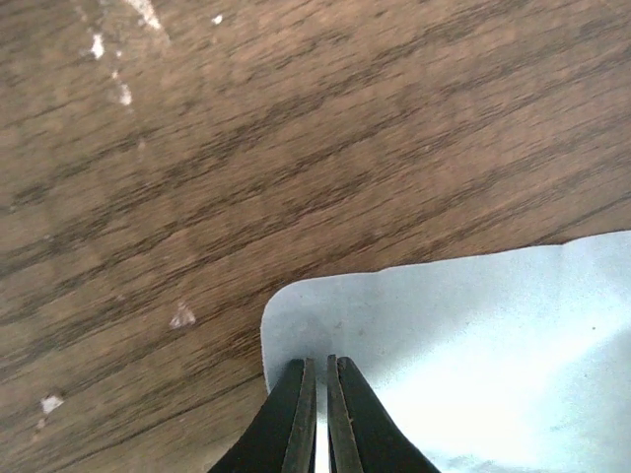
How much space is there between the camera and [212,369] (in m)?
0.09

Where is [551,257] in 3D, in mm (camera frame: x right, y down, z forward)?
(65, 5, 108)

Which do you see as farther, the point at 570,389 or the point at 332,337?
the point at 570,389

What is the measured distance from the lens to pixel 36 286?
7.8cm

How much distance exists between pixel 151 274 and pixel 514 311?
0.313ft

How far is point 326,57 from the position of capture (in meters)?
0.08

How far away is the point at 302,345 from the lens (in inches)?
3.74

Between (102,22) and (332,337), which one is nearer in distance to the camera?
(102,22)

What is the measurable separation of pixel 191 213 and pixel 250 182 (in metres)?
0.01

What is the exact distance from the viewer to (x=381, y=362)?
10.1cm

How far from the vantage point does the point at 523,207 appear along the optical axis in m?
0.10

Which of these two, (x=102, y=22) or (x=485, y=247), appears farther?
(x=485, y=247)

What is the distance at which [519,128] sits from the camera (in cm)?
9.7

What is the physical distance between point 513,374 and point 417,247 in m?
0.05

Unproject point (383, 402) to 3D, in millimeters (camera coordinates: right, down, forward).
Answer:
(17, 44, 105)

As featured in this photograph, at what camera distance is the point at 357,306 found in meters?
0.10

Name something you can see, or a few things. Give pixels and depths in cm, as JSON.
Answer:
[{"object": "cloth", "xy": [473, 356], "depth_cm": 10.8}]
